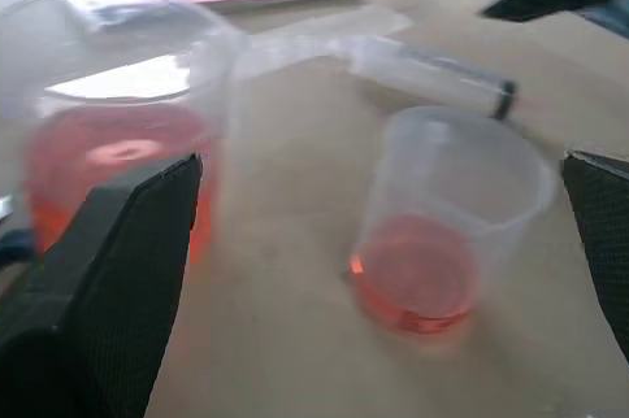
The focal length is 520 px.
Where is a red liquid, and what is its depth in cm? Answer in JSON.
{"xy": [415, 269], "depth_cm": 22.3}
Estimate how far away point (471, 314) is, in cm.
24.9
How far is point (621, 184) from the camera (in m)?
0.083
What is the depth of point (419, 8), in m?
0.569
